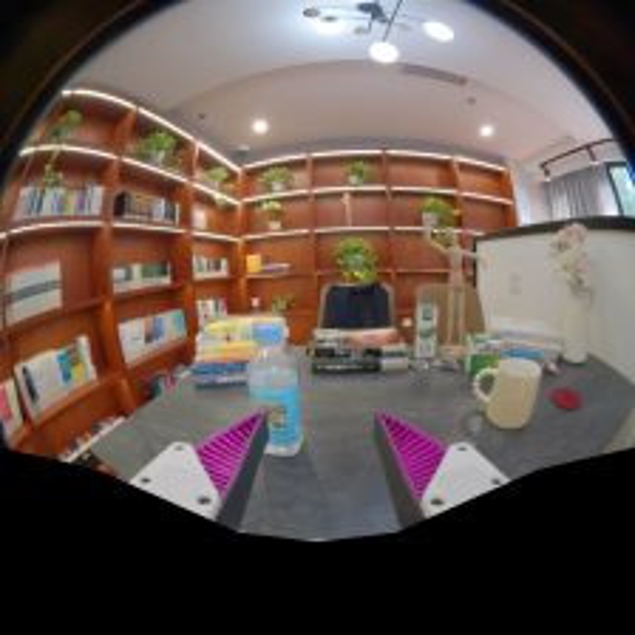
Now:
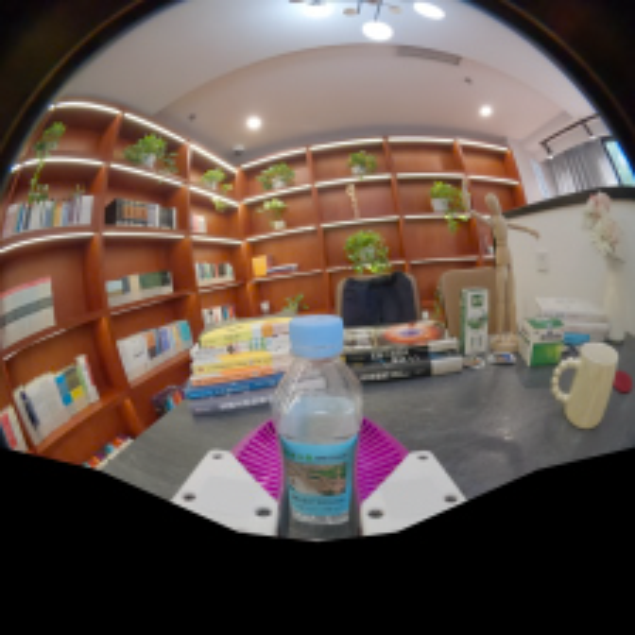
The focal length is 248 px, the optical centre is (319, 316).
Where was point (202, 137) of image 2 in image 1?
[210, 136]
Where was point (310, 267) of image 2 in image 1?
[301, 269]
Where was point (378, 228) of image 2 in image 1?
[368, 236]
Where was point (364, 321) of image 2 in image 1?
[341, 324]
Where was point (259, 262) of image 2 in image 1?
[253, 259]
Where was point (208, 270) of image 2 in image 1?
[205, 264]
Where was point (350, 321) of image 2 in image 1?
[328, 323]
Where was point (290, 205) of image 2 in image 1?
[287, 208]
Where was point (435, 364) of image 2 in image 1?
[384, 362]
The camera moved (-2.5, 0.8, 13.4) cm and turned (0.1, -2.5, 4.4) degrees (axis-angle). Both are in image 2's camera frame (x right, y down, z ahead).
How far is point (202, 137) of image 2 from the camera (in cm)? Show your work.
Match in image 1: (210, 136)
Lens distortion: too large to triangulate
Depth ≈ 169.9 cm
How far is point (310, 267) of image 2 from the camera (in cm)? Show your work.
Match in image 1: (301, 269)
Lens distortion: small
Corrected for the turn = (301, 269) rotated by (-0.1, 2.5, -4.4) degrees = (308, 271)
Shift in y = 271 - 267 = 4 px, too small to triangulate
Depth ≈ 251.3 cm
